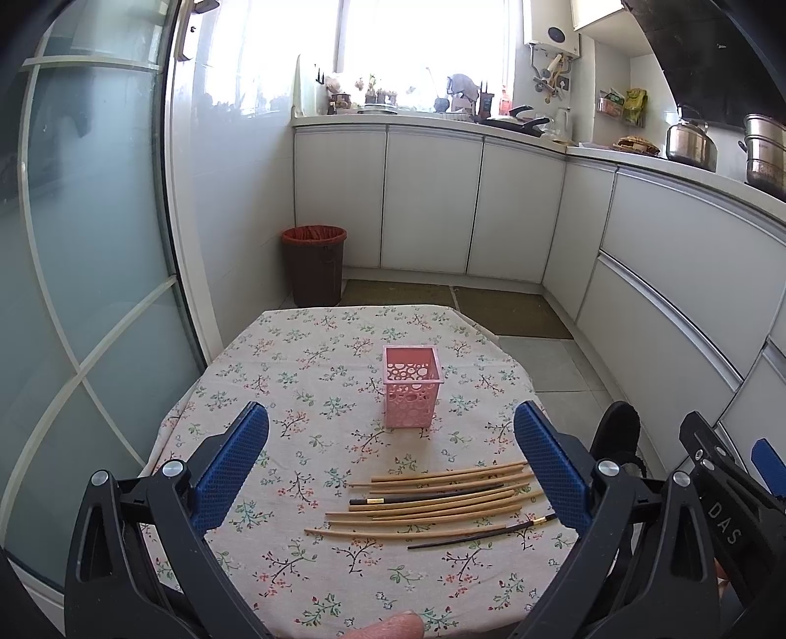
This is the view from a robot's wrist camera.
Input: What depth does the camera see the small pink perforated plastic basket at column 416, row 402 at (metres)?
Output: It's about 0.401 m away.
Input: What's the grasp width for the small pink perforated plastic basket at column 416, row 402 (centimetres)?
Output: Maybe 7.1 cm.
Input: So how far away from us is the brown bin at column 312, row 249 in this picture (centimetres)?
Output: The depth is 105.9 cm.
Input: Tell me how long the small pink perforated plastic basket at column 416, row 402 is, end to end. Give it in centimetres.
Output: I make the small pink perforated plastic basket at column 416, row 402 about 12.0 cm.
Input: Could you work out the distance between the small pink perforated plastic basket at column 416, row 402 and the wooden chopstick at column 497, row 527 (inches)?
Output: My estimate is 8.0 in.
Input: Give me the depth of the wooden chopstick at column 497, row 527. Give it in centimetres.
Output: The depth is 29.0 cm.
